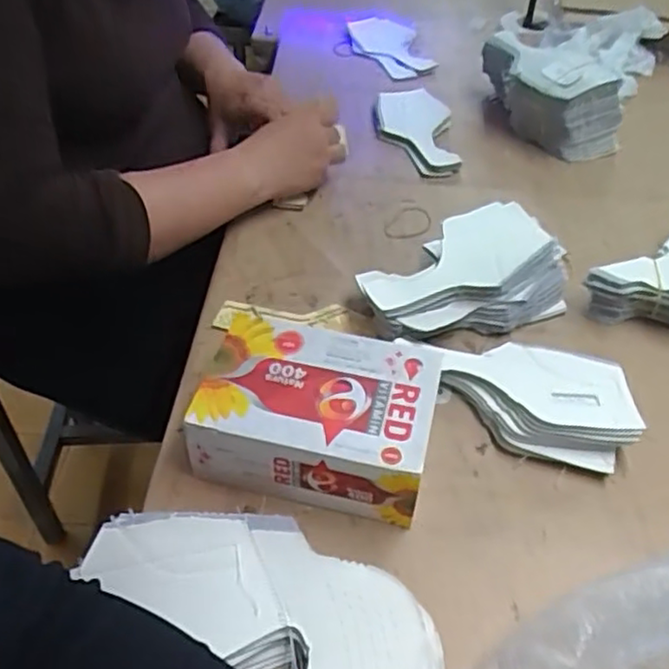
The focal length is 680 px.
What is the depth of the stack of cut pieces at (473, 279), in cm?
61.3
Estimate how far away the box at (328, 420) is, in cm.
48.5
